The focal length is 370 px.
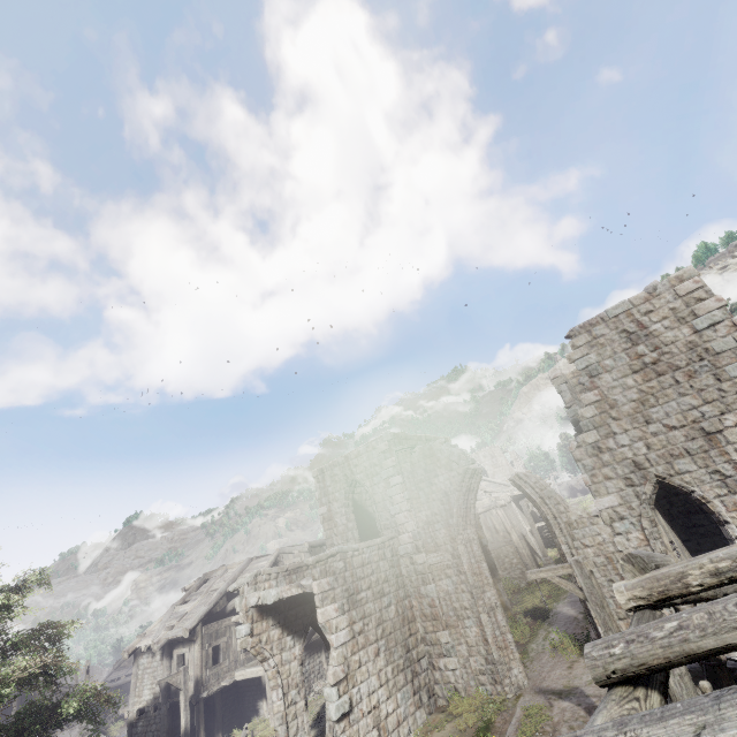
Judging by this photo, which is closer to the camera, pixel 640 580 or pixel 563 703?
pixel 640 580

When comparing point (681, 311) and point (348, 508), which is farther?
point (348, 508)

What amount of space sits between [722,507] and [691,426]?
2.33 metres

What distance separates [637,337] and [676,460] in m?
4.09

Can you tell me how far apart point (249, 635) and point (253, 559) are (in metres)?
13.4

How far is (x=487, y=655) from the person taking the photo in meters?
13.8

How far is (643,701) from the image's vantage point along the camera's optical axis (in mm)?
4066

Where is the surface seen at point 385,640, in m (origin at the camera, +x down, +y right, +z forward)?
(10.23, 0.63, 13.84)

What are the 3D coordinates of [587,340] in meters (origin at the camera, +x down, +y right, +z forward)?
(-1.04, 8.09, 13.59)

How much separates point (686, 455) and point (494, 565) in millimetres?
11498

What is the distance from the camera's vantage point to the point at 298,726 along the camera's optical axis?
1329 centimetres

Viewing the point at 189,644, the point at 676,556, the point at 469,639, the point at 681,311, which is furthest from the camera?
the point at 189,644

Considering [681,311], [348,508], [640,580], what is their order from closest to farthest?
[640,580] < [681,311] < [348,508]

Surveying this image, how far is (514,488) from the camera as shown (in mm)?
33156

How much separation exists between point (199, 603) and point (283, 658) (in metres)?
12.0

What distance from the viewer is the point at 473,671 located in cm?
1399

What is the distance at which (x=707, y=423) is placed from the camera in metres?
11.0

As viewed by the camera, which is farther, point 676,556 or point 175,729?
point 175,729

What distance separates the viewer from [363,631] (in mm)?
13359

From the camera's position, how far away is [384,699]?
41.6 ft

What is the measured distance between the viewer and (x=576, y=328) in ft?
45.8

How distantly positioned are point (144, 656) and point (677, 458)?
2838 centimetres

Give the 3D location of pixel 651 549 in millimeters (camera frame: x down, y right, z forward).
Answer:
(5602, 8733, 11383)
